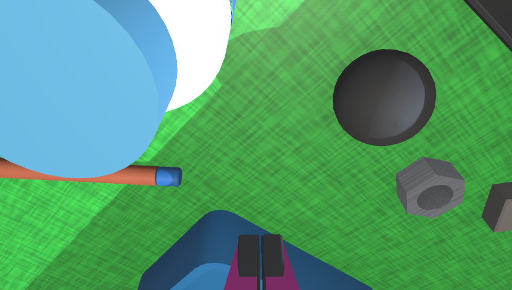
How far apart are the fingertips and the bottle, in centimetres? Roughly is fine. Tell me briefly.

Around 9 cm to the bottle.

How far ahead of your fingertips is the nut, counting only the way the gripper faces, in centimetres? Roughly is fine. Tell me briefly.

6 cm or so.

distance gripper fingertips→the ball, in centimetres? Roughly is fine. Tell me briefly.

Looks like 7 cm.

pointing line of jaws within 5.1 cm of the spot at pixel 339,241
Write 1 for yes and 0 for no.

0

